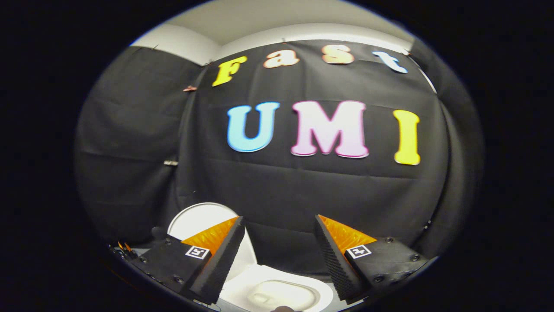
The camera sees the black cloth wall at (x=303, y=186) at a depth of 667 millimeters.
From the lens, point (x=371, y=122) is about 569 millimeters away.
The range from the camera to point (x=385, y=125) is 540 millimeters.
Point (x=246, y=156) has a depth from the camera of 781 millimeters.
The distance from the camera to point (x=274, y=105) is 750 millimeters.
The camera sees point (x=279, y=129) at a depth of 728 millimeters.
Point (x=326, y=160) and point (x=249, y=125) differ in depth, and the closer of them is point (x=326, y=160).
